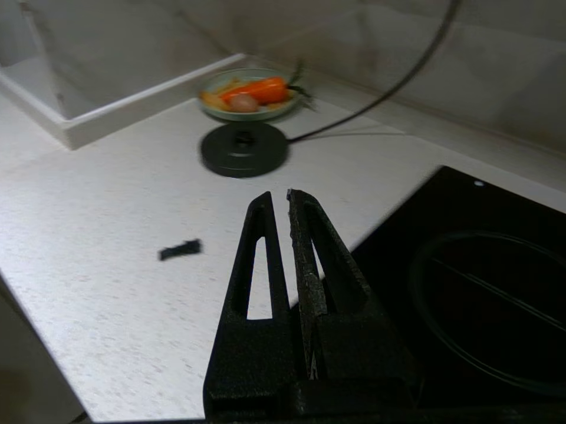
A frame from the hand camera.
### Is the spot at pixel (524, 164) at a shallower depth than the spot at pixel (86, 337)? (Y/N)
N

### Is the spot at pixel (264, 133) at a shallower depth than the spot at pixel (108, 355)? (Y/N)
N

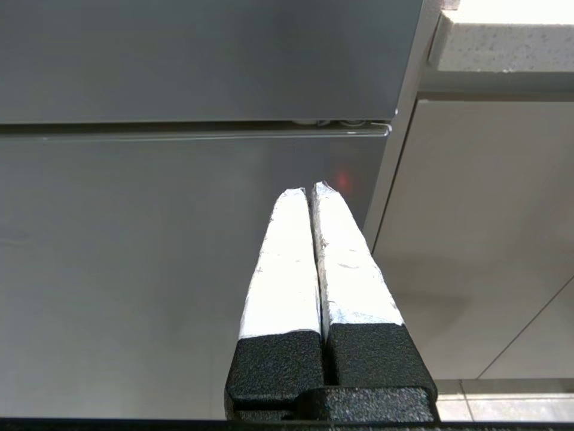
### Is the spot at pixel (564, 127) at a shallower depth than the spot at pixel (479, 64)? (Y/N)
N

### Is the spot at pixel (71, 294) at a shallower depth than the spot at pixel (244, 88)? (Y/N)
N

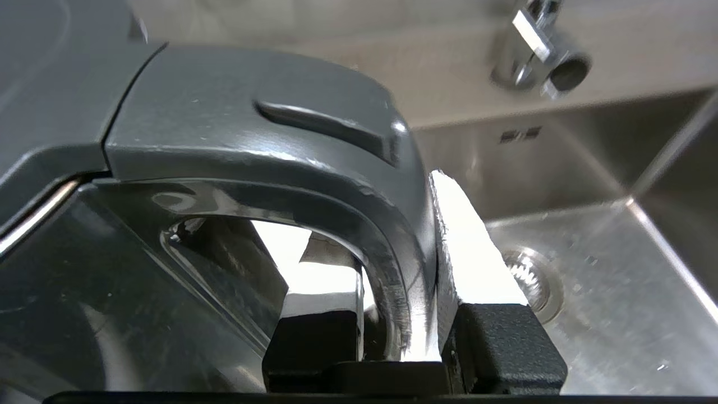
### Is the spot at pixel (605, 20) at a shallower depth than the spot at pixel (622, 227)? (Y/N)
Y

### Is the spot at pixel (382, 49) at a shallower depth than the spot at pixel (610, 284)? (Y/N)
Y

